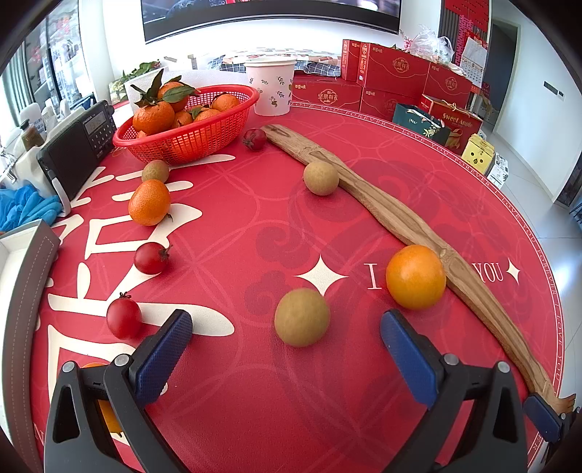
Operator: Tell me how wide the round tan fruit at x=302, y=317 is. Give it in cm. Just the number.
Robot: 2.5
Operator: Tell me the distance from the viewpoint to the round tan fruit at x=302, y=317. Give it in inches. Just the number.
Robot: 3.6
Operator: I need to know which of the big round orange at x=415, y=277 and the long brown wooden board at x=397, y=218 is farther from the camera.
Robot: long brown wooden board
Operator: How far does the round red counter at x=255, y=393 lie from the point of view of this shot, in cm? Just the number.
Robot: 9.1
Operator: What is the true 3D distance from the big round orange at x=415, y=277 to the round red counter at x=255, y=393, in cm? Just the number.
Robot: 9.6
